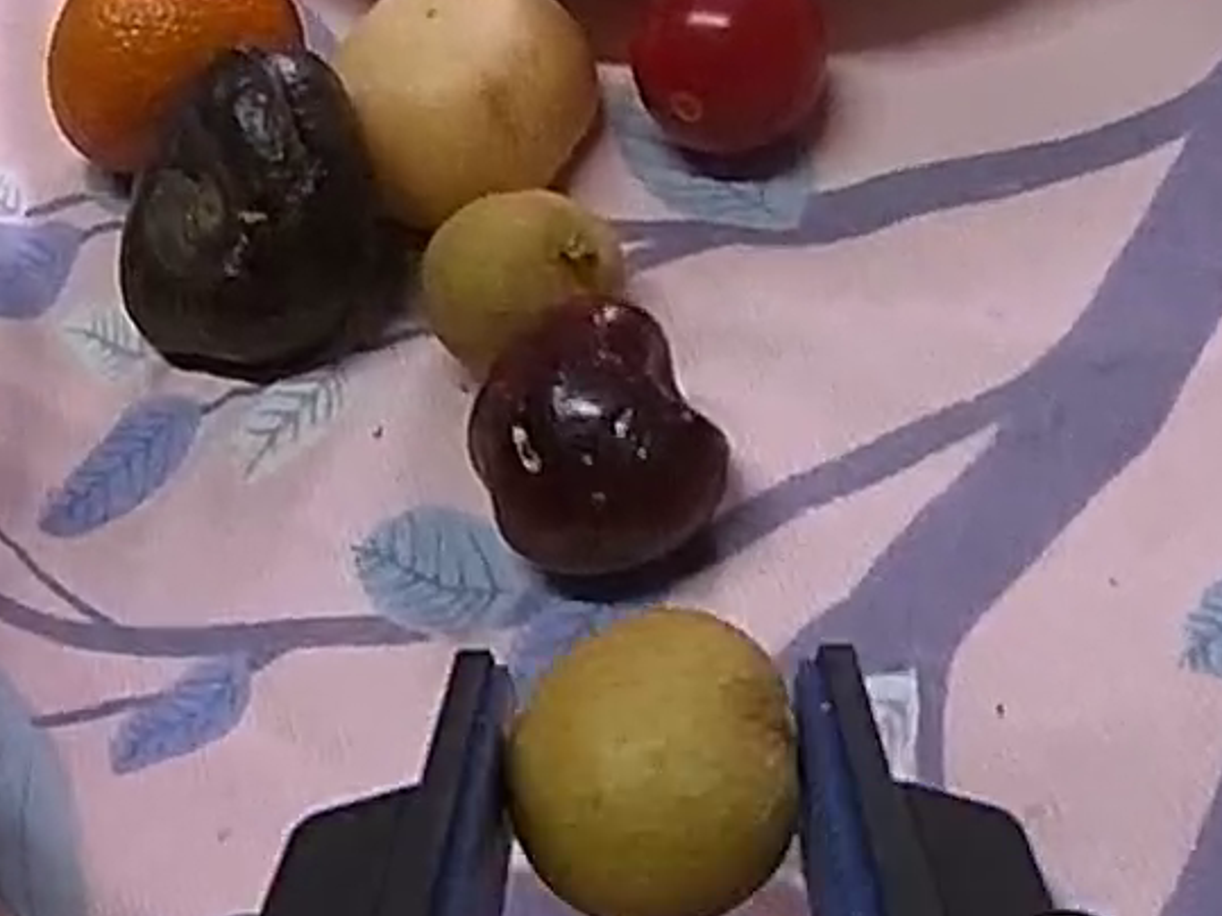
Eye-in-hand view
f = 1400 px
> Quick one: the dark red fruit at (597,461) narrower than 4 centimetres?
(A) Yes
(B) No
(A) Yes
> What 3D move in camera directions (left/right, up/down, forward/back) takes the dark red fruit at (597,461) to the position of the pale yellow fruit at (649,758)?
Right: 0.7 centimetres, down: 1.9 centimetres and back: 5.6 centimetres
